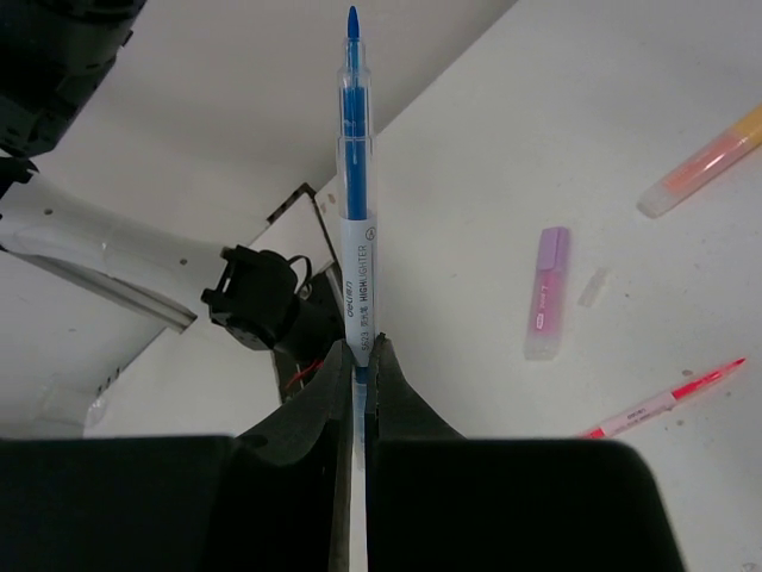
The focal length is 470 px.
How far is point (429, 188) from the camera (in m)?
0.56
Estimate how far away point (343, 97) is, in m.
0.11
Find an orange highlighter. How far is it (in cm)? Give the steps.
Position in the image: (742, 137)
Opposite edges: (697, 152), (714, 175)
Size in pixels = sqrt((714 - 697)^2 + (175 - 152)^2) = 29 px
Physical size: about 2.2 cm
Depth = focal length * physical size / size in pixels = 470 * 2.2 / 29 = 35.7 cm
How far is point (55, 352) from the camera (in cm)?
85.6
